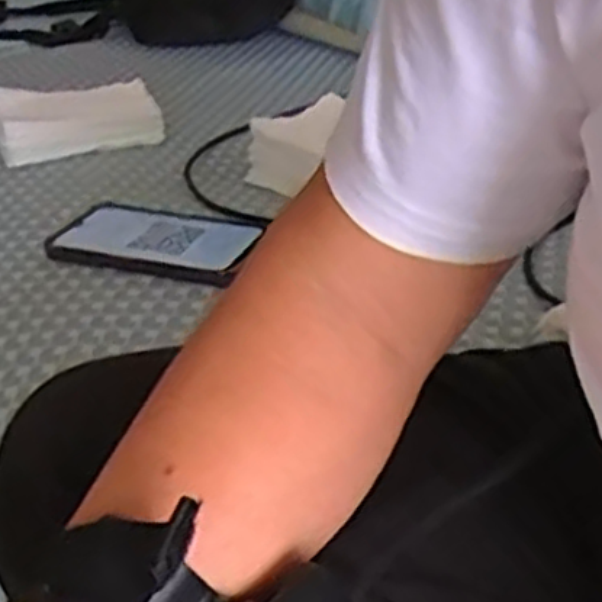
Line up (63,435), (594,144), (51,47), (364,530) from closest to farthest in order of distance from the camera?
(594,144), (364,530), (63,435), (51,47)

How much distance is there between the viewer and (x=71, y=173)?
0.846 metres

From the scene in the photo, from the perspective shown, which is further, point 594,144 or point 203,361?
point 203,361

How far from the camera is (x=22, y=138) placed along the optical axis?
33.21 inches

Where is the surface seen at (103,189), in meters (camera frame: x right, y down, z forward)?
(-0.170, -0.097, 0.810)

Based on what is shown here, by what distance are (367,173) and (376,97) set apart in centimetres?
2.5

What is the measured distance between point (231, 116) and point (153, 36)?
0.241 metres

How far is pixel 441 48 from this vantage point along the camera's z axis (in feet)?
0.863

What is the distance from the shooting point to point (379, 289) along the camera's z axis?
311 millimetres

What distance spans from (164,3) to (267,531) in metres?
0.994

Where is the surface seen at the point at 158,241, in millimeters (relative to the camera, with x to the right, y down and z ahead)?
(-104, -44, 690)

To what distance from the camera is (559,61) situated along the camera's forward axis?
245 mm

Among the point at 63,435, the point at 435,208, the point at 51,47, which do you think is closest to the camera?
the point at 435,208

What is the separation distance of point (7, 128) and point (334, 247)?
0.623m

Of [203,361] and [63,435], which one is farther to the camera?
[63,435]

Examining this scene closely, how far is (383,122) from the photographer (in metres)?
0.285

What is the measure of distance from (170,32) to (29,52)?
0.204 meters

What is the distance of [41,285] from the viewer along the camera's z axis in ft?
2.201

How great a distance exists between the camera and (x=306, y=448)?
0.301 m

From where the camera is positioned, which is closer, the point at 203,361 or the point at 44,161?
the point at 203,361

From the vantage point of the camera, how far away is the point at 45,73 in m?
1.202

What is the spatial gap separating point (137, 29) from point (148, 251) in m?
0.562

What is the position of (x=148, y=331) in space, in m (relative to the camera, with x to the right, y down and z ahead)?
(-0.099, 0.020, 0.610)
